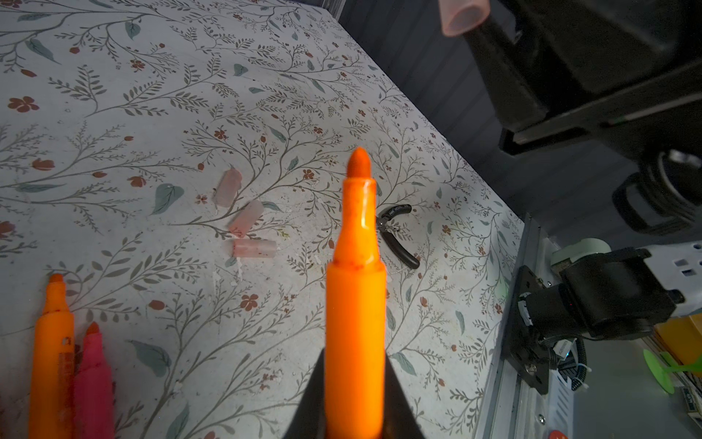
Estimate depth: the spot at pixel 377,320. In millimetres, please.
approximately 57 mm
How much distance separates the camera from the spot at pixel 99,333? In millimetres, please.
approximately 148 mm
Could you work out the distance between the spot at pixel 377,320 and the spot at pixel 99,333? In millimetres, please.
approximately 186 mm
What depth would a depth sensor at the camera report for the spot at pixel 529,15? In millimetres, please.
approximately 80 mm
the spot at pixel 264,243 further from lens than the spot at pixel 176,281
yes
